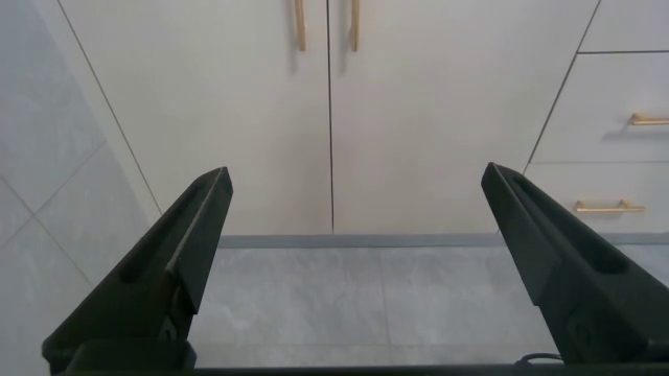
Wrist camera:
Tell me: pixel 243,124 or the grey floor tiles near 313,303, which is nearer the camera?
pixel 243,124
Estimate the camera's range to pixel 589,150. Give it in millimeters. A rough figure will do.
approximately 688 mm
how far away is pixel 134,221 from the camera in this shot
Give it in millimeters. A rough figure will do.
approximately 746 mm
